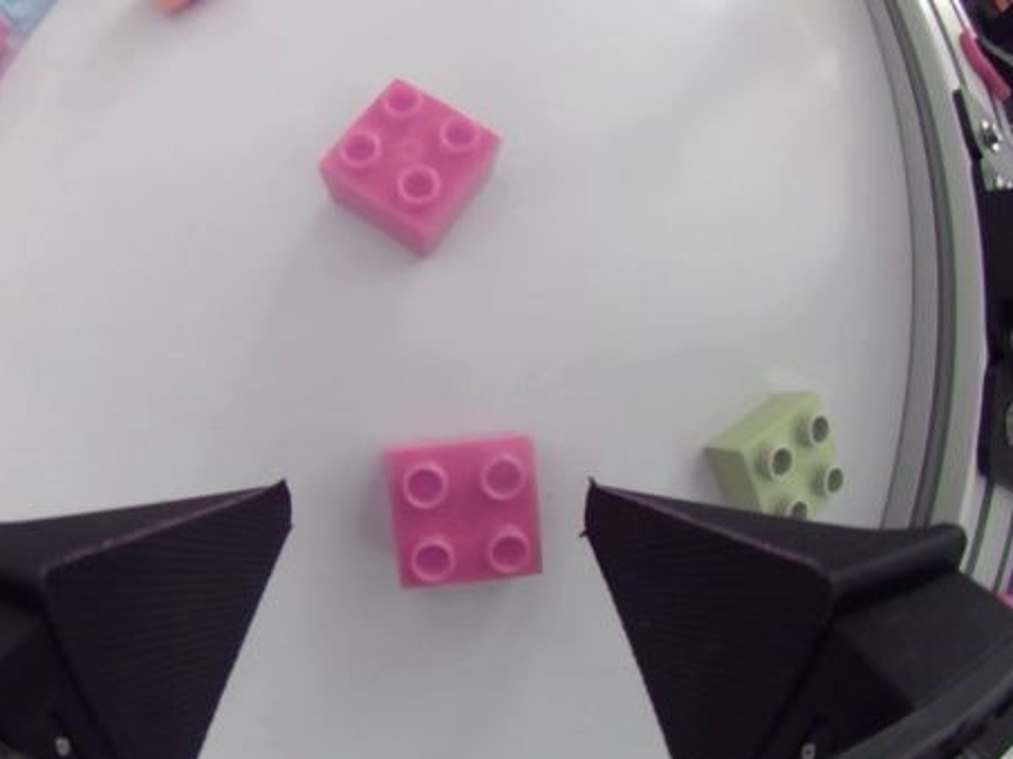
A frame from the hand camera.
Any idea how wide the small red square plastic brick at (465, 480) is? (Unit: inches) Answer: About 1.2 in across.
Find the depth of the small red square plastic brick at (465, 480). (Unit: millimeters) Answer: Looks like 104 mm.
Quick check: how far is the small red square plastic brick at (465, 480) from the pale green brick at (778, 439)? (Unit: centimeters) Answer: That's roughly 8.0 cm.
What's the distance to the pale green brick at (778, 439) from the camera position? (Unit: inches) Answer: It's roughly 4.2 in from the lens.
